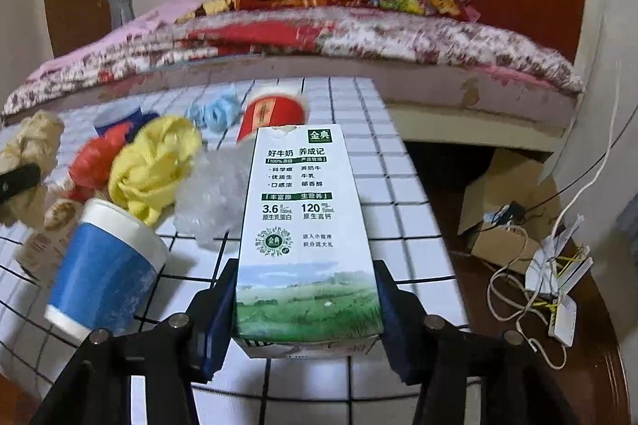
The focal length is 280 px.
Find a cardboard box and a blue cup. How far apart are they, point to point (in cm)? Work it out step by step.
Cardboard box: pixel (307, 293), depth ≈ 9.6 cm
Blue cup: pixel (113, 261), depth ≈ 13.5 cm
Difference in the image plane ≈ 11.3 cm
Depth difference = 13.5 − 9.6 = 3.9 cm
Total distance = √(difference in the image plane² + depth difference²) = √(11.3² + 3.9²) = 12.0 cm
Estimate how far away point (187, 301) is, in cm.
17.0
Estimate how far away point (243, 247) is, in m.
0.108
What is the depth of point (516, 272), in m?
0.616
